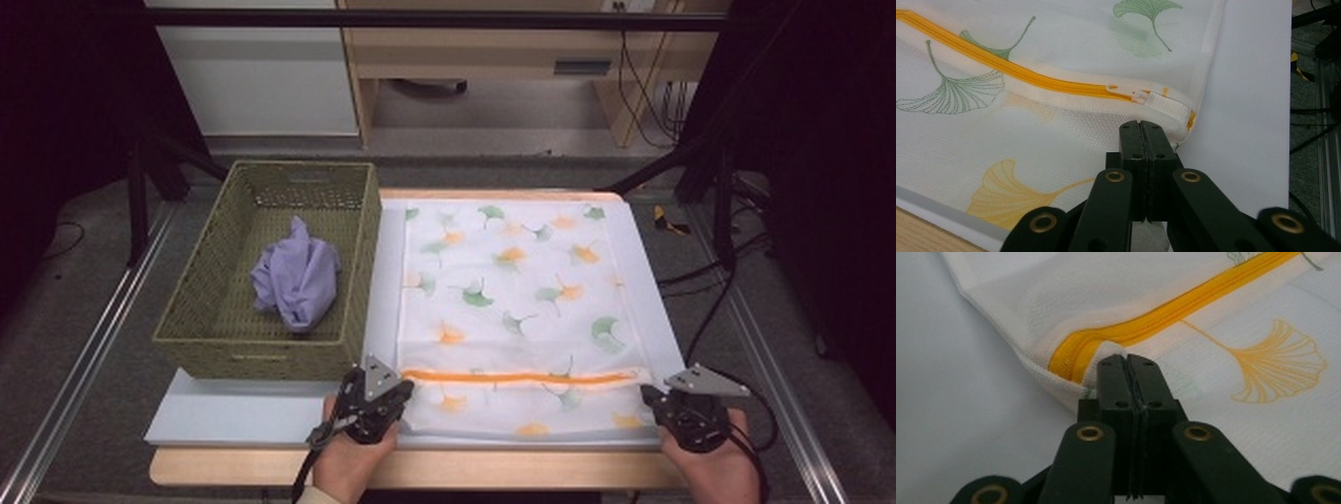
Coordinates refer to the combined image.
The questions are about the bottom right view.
<question>Of the surface at x=919, y=436 and the orange zipper near x=1222, y=282, which sits deeper in the scene?</question>
<answer>The orange zipper near x=1222, y=282 sits farther back.</answer>
<question>Camera-to-surface at x=1027, y=412 range?</question>
<answer>About 11.7 cm from the camera.</answer>
<question>what is distance between the surface at x=1289, y=472 and the orange zipper near x=1222, y=282</question>
<answer>It comes to 9.8 cm.</answer>
<question>Is the surface at x=939, y=365 or is the surface at x=1289, y=472 the farther one from the camera?</question>
<answer>The farther one is the surface at x=939, y=365.</answer>
<question>Distance between the surface at x=939, y=365 and the surface at x=1147, y=330 please</question>
<answer>Roughly 8.6 cm in a straight line.</answer>
